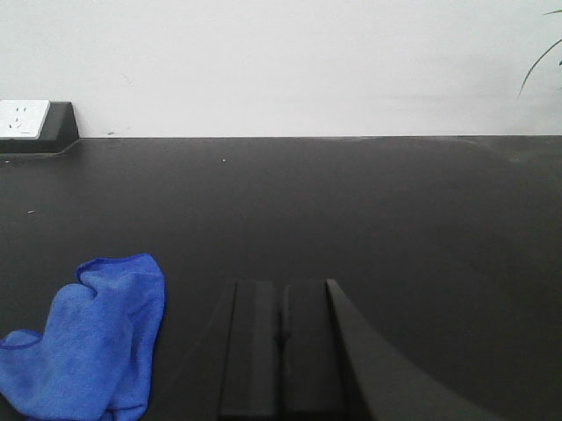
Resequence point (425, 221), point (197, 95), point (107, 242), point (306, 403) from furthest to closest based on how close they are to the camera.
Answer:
1. point (197, 95)
2. point (425, 221)
3. point (107, 242)
4. point (306, 403)

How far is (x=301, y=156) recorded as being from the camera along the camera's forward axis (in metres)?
0.74

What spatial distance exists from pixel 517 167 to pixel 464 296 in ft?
1.29

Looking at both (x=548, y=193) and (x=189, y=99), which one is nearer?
(x=548, y=193)

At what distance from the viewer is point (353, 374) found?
0.251ft

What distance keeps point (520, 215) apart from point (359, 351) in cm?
54.9

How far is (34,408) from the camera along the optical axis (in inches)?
10.91

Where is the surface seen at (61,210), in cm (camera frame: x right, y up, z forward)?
(-27.7, -1.8, 55.3)

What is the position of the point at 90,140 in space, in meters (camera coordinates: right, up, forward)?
(-0.352, 0.104, 0.812)

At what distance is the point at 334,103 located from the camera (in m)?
0.82

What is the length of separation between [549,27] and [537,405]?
28.05 inches

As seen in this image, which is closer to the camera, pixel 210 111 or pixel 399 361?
pixel 399 361

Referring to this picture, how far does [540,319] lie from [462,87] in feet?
1.81

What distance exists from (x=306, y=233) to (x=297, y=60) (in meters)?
0.40

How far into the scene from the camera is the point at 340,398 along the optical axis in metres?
0.08

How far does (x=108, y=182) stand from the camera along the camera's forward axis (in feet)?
2.08

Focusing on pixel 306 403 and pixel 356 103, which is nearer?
pixel 306 403

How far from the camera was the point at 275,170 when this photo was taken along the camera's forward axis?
0.68 meters

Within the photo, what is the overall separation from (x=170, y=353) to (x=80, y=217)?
0.889 feet

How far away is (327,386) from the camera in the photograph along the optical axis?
81 mm

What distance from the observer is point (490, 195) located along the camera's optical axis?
60.4cm

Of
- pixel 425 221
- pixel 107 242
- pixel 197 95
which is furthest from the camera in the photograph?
pixel 197 95

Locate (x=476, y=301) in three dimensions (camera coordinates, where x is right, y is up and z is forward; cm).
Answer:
(17.8, -9.5, 39.6)
